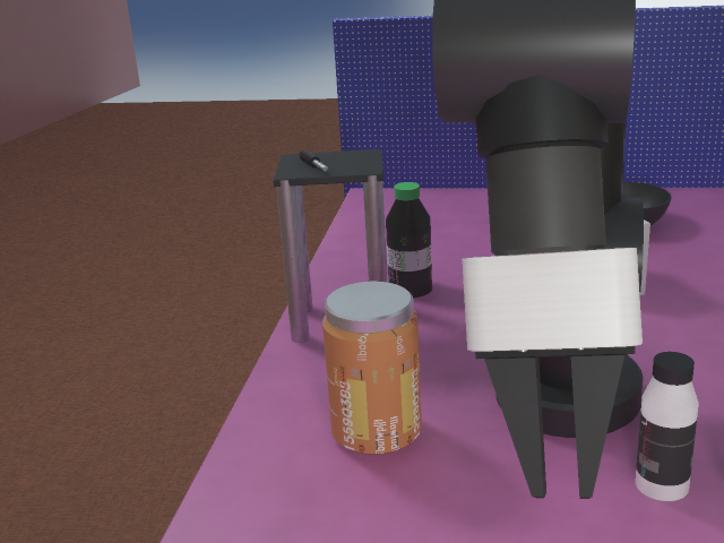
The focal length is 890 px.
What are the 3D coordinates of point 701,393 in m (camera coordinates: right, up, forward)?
(0.328, -0.117, 0.860)

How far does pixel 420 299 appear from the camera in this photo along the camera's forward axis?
3.562 ft

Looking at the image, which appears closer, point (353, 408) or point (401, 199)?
point (353, 408)

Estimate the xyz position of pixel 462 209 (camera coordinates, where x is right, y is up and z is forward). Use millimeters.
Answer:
(153, 94, 1365)

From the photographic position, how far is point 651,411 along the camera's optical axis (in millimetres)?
696

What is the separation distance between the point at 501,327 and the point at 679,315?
546 mm

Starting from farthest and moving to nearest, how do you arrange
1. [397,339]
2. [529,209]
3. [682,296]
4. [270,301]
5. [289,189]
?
[270,301] > [682,296] > [289,189] > [397,339] > [529,209]

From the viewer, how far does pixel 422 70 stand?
1.391 m

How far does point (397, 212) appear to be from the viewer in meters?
1.058

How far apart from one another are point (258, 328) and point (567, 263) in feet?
7.132

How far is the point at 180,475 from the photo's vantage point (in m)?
2.008

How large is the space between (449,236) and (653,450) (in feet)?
1.972

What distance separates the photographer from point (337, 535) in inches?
27.67

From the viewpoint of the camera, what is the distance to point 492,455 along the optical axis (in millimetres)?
788

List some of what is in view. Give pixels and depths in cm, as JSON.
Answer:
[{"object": "jar", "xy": [372, 367], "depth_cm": 75.5}, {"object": "bottle", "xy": [410, 241], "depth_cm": 106.0}]

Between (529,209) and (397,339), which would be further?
(397,339)

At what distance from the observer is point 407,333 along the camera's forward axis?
75.8 cm

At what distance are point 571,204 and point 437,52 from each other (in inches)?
4.65
